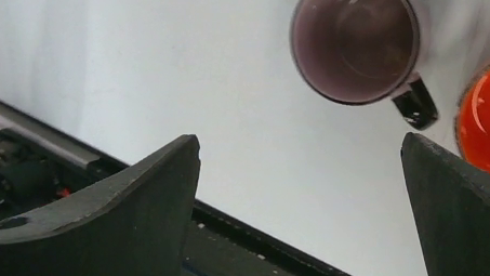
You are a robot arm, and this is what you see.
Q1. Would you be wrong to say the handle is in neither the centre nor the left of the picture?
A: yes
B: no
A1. B

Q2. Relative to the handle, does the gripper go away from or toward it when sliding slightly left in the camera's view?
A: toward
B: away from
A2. B

